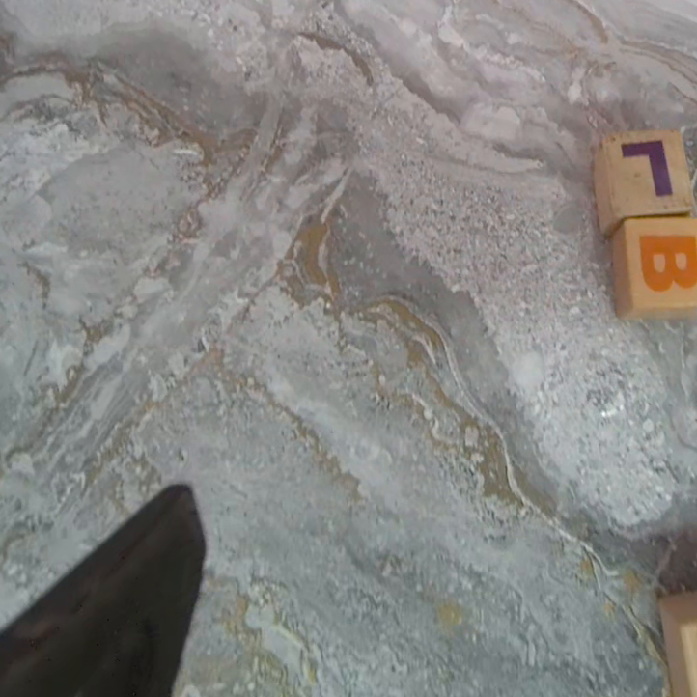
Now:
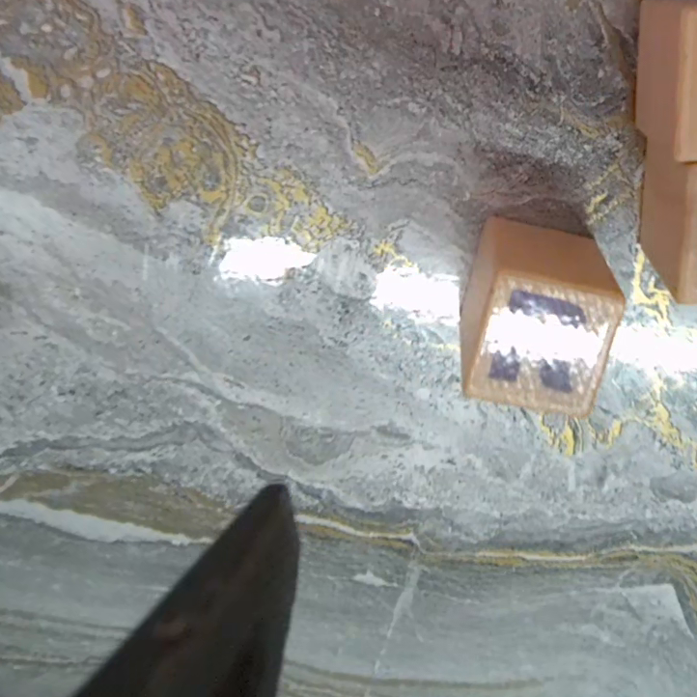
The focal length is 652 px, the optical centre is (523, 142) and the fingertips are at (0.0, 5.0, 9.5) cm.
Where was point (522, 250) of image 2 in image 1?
out of view
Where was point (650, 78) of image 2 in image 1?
[675, 671]
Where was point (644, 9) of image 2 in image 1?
[662, 606]
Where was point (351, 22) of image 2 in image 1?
[457, 649]
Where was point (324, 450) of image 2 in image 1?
out of view
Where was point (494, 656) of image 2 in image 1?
out of view
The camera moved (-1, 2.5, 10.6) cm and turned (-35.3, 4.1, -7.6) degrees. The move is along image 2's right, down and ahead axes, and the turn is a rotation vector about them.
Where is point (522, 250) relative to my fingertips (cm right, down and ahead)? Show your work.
Same point in image 1: out of view, so can't triangulate
Depth ~ 14.5 cm
Right of the camera ~ 0.0 cm
Down from the camera ~ 2.2 cm
Offset = (right, down, depth) - fingertips = (0.0, 2.2, 14.5) - (0.0, 5.0, 9.5) = (0.0, -2.8, 5.0) cm
Would closing now pinch that exact spot? no
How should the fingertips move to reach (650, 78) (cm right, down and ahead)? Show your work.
Same point in image 1: (675, 671)
Lens distortion: small, but non-square pixels can throw off triangulation
Depth ~ 14.5 cm
Right of the camera = (x - centre x) * depth / focal length = (650 - 523) * 14.5 / 652 = 2.8 cm
Down from the camera = (y - centre y) * depth / focal length = (78 - 142) * 14.5 / 652 = -1.4 cm
Offset = (right, down, depth) - fingertips = (2.8, -1.4, 14.5) - (0.0, 5.0, 9.5) = (2.8, -6.4, 5.0) cm
Would closing now pinch that exact spot? no
